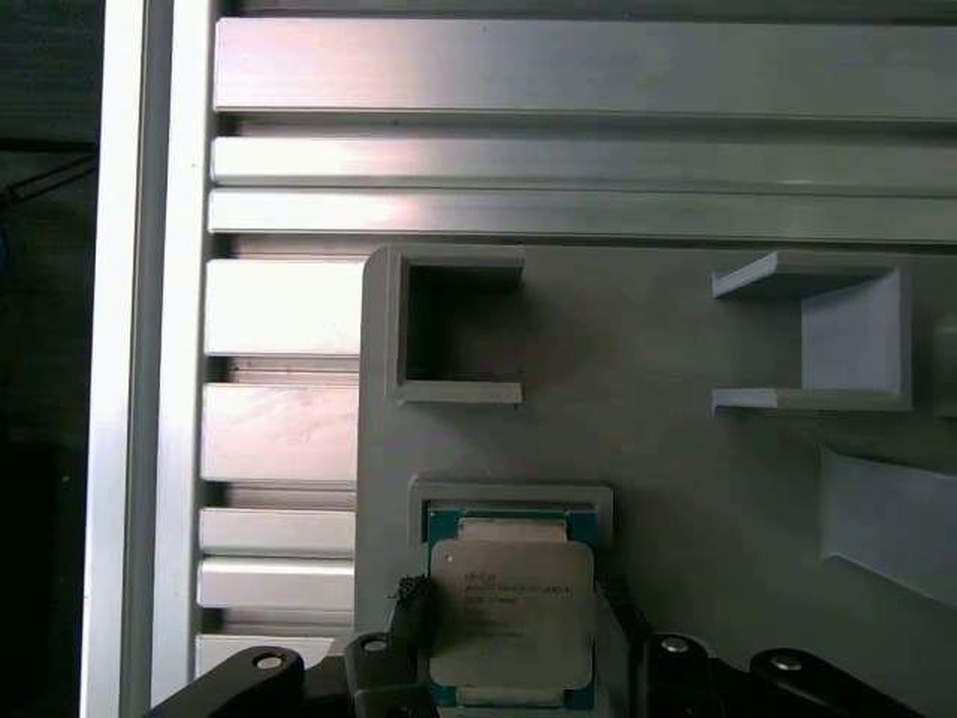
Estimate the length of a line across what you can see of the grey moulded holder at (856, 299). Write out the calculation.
True span ≈ 3.8 cm
Edges: (811, 253), (811, 409)
Span in the image = 409 − 253 = 156 px
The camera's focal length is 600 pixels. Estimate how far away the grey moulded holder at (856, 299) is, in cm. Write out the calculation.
Depth = focal length × true span / span in the image = 600 × 3.8 / 156 = 14.6 cm
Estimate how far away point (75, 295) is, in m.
1.053
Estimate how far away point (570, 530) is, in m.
0.164
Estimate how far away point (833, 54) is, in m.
0.189
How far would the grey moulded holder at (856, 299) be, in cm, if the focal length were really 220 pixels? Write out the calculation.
Depth = focal length × true span / span in the image = 220 × 3.8 / 156 = 5.4 cm
